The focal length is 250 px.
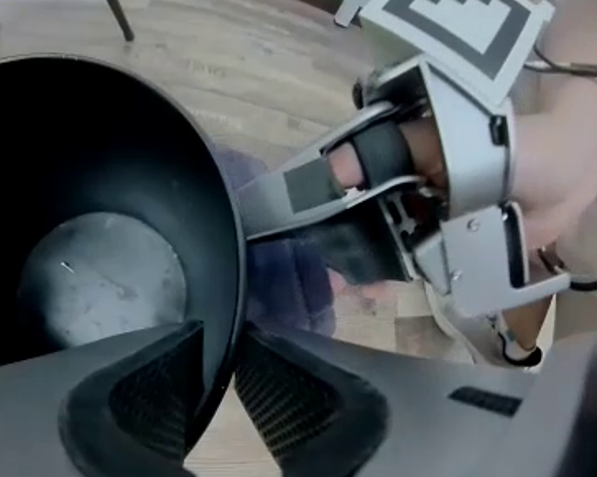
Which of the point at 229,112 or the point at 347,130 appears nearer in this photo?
the point at 347,130

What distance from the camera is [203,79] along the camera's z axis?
0.416m

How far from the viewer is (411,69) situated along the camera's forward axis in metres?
0.079

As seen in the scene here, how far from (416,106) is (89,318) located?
21.2 centimetres

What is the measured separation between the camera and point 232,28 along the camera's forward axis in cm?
51.9

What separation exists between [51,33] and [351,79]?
2.702ft

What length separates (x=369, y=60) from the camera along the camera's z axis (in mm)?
798

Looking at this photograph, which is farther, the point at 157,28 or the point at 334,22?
the point at 334,22

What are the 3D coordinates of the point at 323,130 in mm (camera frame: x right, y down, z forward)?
(63, -234, 529)

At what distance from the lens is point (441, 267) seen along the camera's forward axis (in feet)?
0.368

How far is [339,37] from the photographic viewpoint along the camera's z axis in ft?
2.541

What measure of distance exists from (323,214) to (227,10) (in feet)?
2.705

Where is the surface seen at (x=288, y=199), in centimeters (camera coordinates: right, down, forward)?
(-0.4, -1.7, 11.0)

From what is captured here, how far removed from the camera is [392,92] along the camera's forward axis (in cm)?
9.0

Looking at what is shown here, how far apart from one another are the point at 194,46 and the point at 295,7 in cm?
58.4

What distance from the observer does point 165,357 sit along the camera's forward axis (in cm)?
6.8

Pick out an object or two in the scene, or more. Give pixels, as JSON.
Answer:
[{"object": "trash bin", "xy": [20, 250]}]

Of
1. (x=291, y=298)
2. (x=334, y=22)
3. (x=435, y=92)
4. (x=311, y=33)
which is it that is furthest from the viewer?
(x=334, y=22)
